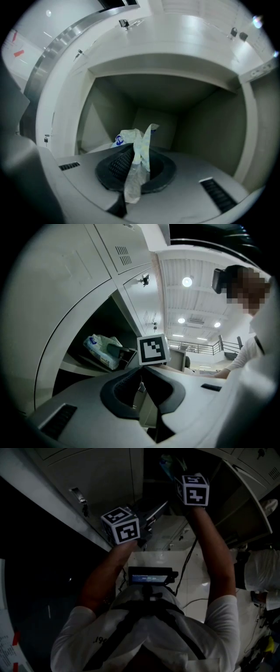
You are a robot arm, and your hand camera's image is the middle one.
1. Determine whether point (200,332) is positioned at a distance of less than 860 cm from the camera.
Yep
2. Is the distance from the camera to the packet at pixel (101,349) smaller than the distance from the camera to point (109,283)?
Nope
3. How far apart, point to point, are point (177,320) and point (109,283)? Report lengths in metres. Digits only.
5.565
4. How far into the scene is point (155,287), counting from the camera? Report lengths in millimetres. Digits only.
448
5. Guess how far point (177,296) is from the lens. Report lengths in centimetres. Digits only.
335.6
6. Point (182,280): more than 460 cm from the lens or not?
Nope
